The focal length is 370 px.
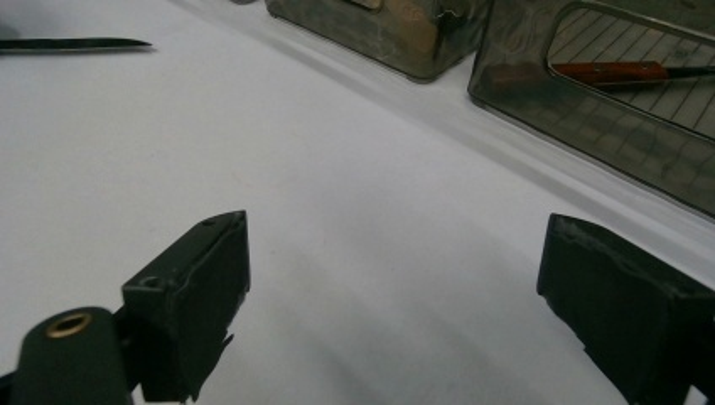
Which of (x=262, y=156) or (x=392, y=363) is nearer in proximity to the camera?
(x=392, y=363)

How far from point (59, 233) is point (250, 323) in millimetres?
97

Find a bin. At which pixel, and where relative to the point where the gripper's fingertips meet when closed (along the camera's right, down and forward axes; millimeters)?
(607, 108), offset (97, -46, 41)

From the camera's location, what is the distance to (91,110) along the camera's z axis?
0.207 metres

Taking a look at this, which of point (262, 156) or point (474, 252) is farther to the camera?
point (262, 156)

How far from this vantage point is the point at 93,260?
0.145 meters

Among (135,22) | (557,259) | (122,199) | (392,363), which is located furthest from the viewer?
(135,22)

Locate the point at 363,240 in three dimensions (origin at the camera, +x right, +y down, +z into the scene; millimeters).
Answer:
(2, 15, 148)

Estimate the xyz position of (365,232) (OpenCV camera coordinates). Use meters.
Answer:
(0.003, 0.012, 0.150)

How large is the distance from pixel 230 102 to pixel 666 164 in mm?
212

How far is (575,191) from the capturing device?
161 mm

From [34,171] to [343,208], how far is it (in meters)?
0.153

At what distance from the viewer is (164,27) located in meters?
0.267

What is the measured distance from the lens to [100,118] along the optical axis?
20.1cm

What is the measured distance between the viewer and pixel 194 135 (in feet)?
0.624

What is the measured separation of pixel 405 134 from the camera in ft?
0.614

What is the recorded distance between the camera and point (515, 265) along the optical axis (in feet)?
0.456

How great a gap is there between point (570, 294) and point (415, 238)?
70 millimetres
